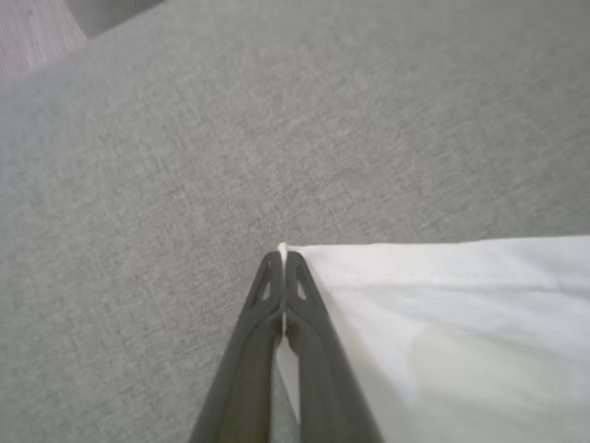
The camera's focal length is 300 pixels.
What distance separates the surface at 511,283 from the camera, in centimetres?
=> 9.7 centimetres
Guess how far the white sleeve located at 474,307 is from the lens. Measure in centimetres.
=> 9.6 centimetres
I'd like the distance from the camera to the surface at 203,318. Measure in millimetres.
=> 99 millimetres
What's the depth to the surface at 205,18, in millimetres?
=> 126 millimetres
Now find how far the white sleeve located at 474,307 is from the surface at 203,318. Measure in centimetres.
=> 8.9 centimetres
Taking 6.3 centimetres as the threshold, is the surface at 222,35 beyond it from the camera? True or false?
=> true
